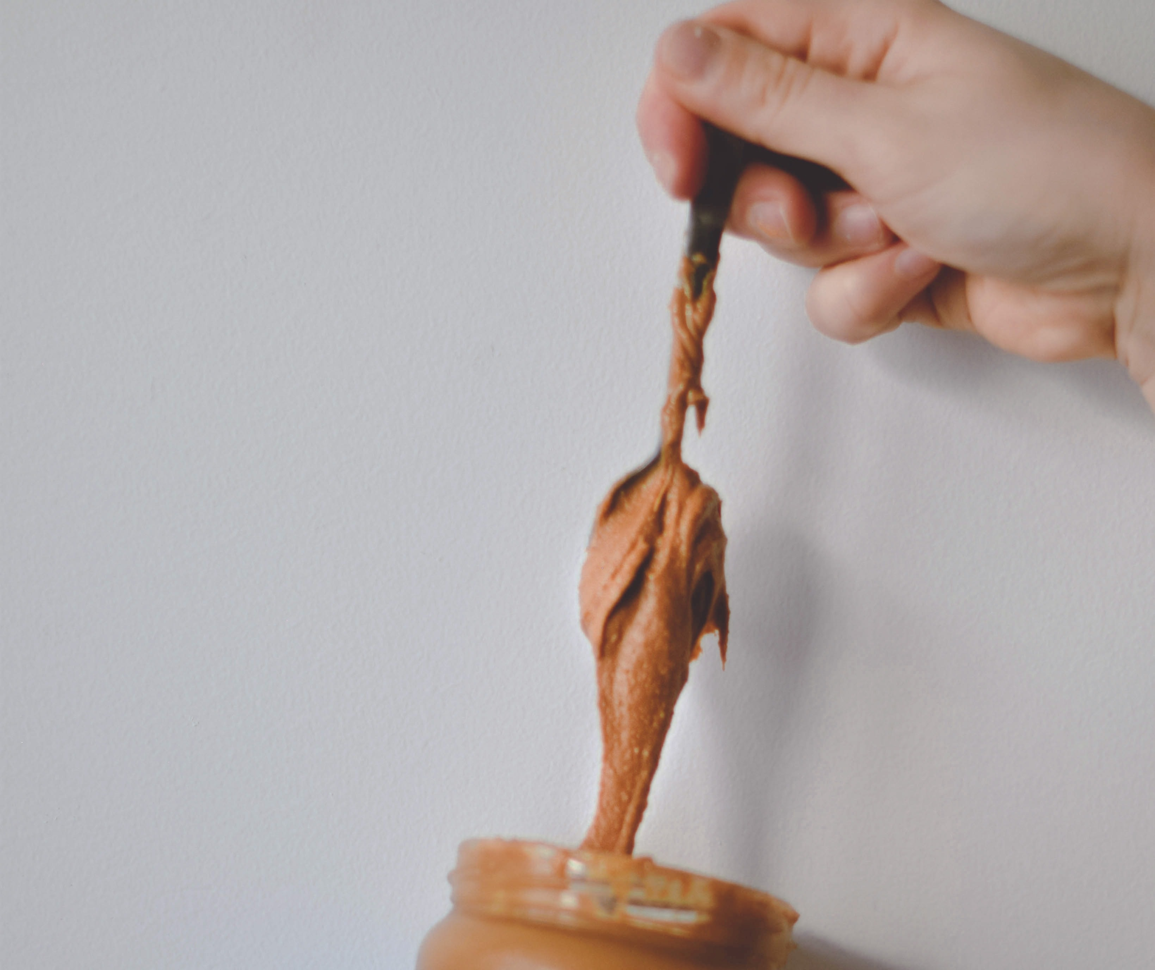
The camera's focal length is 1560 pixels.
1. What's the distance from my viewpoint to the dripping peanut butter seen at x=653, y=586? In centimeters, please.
34.0 centimeters
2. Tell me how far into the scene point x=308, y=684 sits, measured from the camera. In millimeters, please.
379 millimeters
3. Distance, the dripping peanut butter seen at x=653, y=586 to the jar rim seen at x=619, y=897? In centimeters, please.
6.7 centimeters
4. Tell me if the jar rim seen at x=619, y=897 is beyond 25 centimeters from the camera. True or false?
true
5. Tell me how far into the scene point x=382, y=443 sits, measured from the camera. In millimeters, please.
386 millimeters
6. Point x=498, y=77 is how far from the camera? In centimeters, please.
39.2 centimeters
